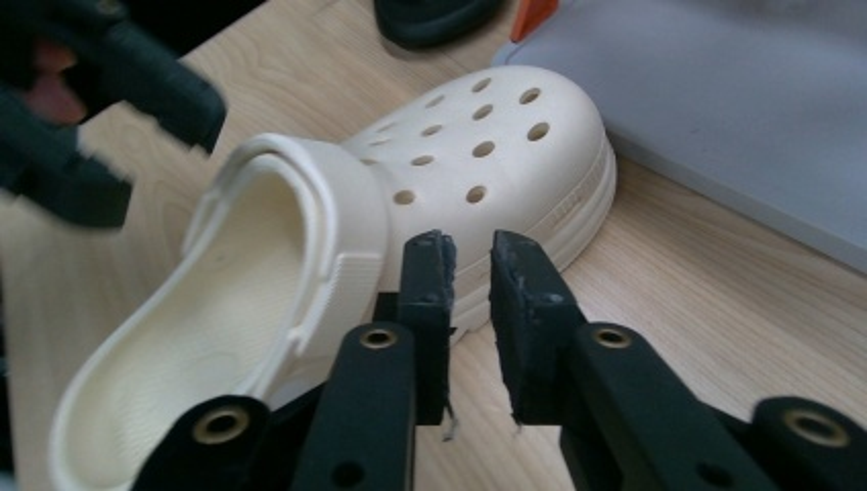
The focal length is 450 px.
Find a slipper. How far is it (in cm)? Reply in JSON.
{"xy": [483, 160], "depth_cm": 16.6}
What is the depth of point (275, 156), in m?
0.147
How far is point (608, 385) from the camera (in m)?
0.062
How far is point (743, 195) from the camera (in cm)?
19.3
